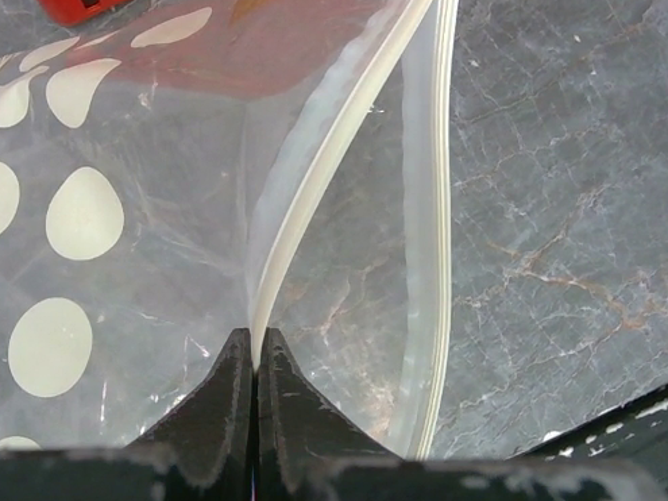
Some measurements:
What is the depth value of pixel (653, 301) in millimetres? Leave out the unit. 378
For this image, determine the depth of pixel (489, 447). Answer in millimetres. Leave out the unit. 341
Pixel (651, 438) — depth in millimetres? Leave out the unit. 364
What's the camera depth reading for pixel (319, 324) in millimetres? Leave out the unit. 329
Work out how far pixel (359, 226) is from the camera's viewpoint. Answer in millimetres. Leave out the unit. 342
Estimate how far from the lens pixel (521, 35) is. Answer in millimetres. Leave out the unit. 384
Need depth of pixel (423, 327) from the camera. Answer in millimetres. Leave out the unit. 340
